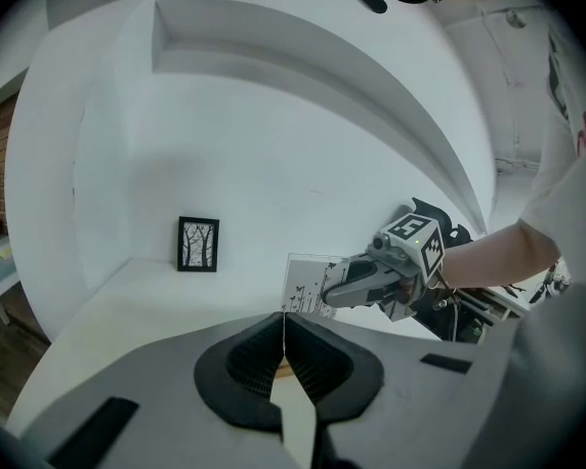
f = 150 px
Depth check: which is nearer the camera, the surface at 403,272 or the surface at 232,240?
Answer:
the surface at 403,272
Please report the distance between the lens and the surface at 169,125. In centimeters, please.
Answer:
29.1 cm
how far away is the surface at 387,150 from the camera in this shot
In centimeters, please.
Answer:
58.0 cm
